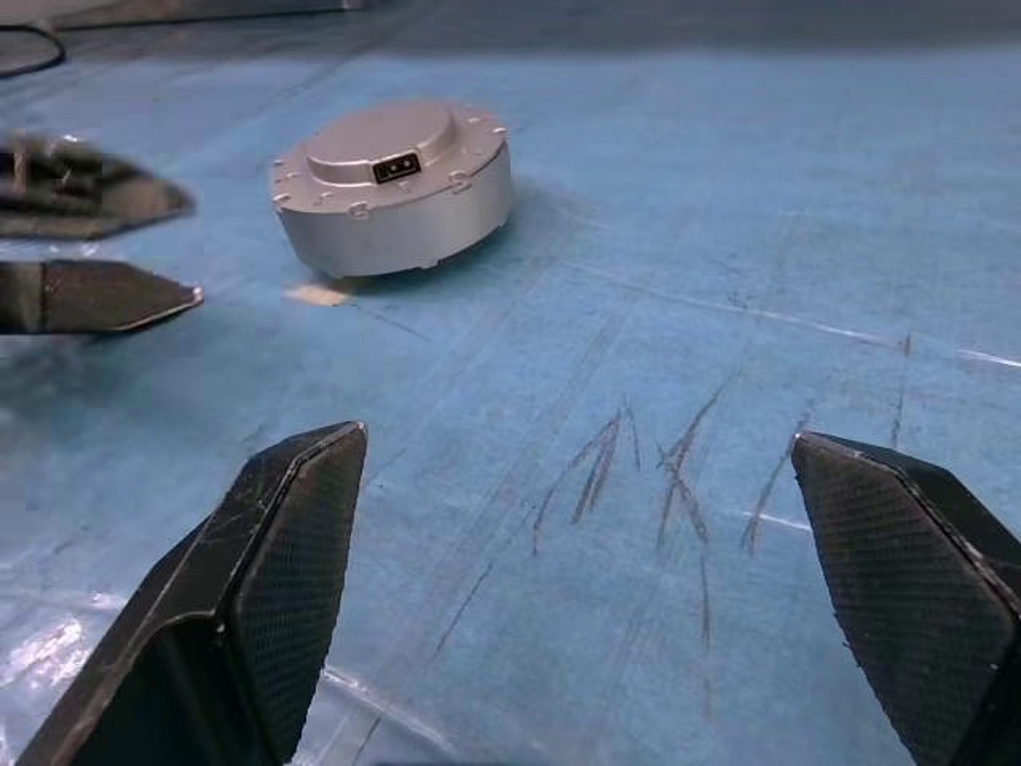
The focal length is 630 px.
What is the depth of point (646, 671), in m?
0.119
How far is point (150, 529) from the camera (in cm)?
16.5
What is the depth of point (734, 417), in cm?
16.1
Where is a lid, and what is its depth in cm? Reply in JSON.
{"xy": [398, 146], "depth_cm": 21.8}
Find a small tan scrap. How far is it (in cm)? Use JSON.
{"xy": [326, 292], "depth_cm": 23.8}
